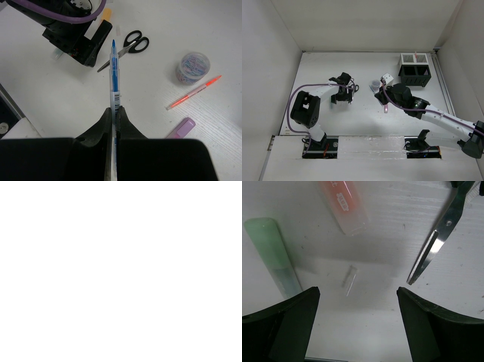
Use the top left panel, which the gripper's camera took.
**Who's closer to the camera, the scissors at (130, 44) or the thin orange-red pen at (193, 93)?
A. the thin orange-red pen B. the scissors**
A.

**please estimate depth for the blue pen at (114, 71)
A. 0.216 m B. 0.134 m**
B.

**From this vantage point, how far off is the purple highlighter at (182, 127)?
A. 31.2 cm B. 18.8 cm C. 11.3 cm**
A.

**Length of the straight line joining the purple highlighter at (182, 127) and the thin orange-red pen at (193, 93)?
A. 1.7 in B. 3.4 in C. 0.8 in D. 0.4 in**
B.

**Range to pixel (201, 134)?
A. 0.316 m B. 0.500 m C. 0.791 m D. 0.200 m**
A.

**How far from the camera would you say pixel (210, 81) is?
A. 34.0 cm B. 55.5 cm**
A.

